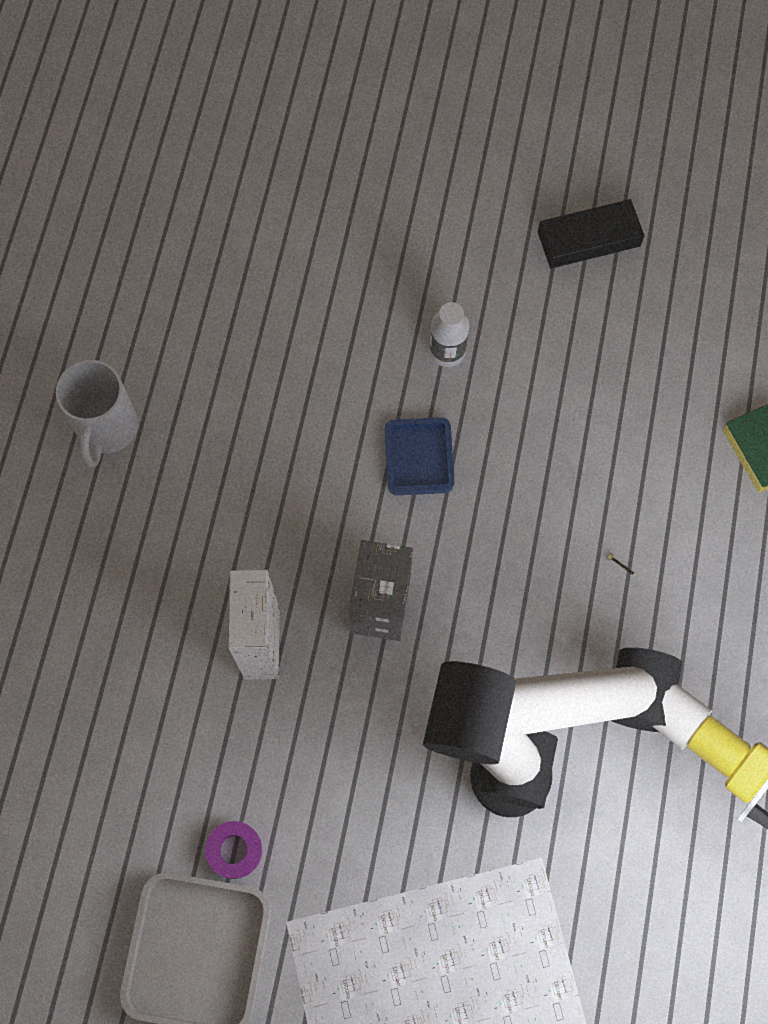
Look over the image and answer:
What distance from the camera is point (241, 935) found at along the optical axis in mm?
1475

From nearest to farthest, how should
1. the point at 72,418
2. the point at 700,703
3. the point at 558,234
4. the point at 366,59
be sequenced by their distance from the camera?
the point at 700,703 < the point at 72,418 < the point at 558,234 < the point at 366,59

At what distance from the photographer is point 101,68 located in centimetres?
182.4

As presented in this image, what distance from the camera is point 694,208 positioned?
1761mm

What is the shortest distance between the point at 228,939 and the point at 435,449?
628 mm

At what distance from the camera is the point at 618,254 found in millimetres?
1740

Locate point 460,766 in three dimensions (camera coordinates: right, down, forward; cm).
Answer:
(8.9, 29.5, 153.6)

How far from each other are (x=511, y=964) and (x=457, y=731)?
1.471 ft

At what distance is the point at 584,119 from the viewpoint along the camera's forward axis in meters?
1.80

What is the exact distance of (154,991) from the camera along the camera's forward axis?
57.36 inches

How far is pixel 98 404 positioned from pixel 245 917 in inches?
25.62

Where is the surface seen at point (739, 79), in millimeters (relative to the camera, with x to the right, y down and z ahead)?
(489, -595, 1823)

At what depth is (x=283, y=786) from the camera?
1.53m

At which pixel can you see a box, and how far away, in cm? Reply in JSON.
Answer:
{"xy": [380, 590], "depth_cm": 147.3}

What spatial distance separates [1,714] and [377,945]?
1.675 ft

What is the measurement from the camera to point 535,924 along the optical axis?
148.3 cm

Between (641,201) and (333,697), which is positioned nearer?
(333,697)

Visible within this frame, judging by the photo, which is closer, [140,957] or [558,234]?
[140,957]
